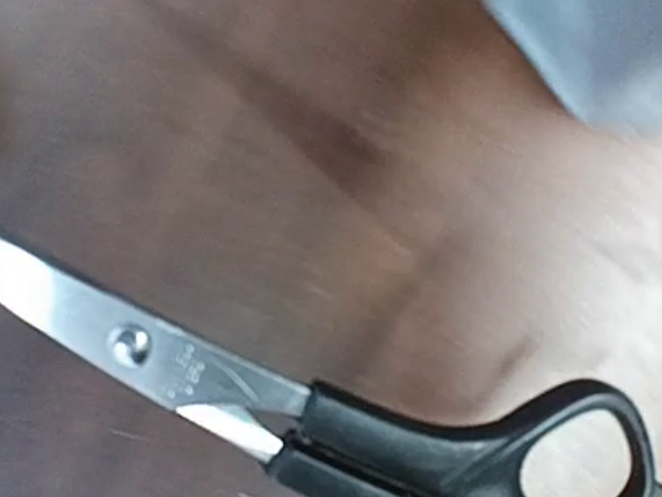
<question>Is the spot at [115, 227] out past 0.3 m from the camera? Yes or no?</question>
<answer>No.</answer>
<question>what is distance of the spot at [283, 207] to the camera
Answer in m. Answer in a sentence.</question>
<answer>The spot at [283, 207] has a depth from the camera of 0.13 m.</answer>
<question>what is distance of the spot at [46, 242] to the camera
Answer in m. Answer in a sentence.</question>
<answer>The distance from the camera to the spot at [46, 242] is 0.14 m.</answer>
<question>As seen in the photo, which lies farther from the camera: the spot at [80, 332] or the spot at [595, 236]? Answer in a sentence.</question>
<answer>Of the two, the spot at [80, 332] and the spot at [595, 236], the farther is the spot at [595, 236].</answer>
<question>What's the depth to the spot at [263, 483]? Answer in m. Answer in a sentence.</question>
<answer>The spot at [263, 483] appears at a camera distance of 0.14 m.</answer>
